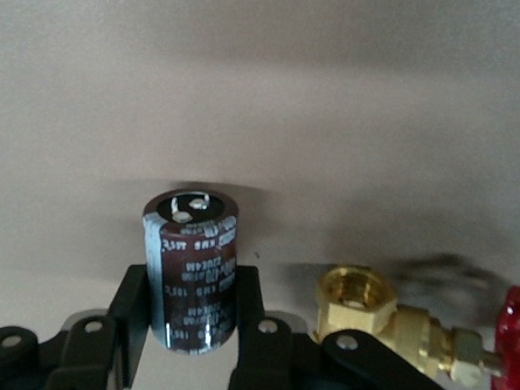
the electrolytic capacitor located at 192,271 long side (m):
0.051
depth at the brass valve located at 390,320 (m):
0.148
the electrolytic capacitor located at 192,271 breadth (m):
0.027
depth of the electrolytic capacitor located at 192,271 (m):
0.134
